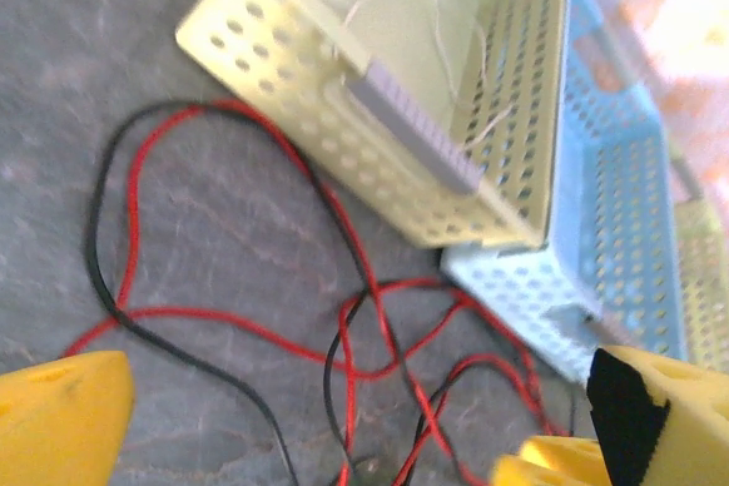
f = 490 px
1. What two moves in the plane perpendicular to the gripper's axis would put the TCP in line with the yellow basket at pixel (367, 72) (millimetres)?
It's 3 millimetres to the right and 31 millimetres up.
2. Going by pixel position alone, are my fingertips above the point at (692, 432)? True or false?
True.
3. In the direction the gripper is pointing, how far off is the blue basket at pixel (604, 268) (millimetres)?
Something like 309 millimetres.
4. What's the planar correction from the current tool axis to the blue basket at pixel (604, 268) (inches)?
Aligning the claw with the blue basket at pixel (604, 268) in the gripper's frame takes 8.9 inches to the right and 7.4 inches down.
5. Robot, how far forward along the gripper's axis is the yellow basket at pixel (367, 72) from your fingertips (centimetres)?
Around 12.2 centimetres to go.
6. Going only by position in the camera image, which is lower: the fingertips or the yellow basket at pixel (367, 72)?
In the camera image, the fingertips appear lower than the yellow basket at pixel (367, 72).
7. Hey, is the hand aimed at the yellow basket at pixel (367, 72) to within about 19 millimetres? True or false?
False.
